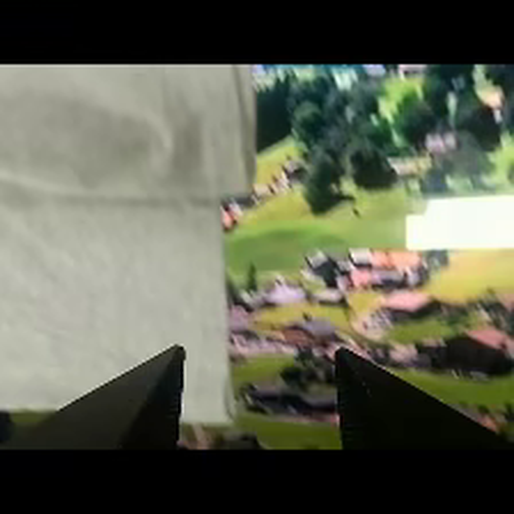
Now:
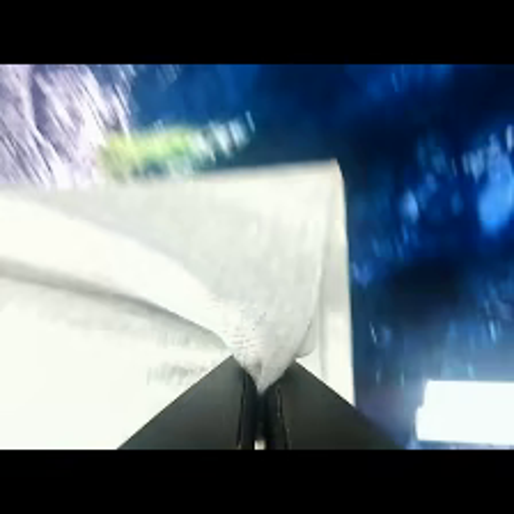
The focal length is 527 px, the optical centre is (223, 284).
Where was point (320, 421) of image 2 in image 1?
on the gripper
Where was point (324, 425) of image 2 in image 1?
on the gripper
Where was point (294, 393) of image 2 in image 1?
on the gripper
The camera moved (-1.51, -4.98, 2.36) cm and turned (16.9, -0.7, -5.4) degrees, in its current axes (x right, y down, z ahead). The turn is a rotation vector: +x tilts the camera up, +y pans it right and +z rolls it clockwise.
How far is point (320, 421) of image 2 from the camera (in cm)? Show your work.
In image 1: it moves with the camera, so can't triangulate
Depth ≈ 11.4 cm
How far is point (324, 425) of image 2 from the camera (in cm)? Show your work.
In image 1: it moves with the camera, so can't triangulate
Depth ≈ 11.2 cm
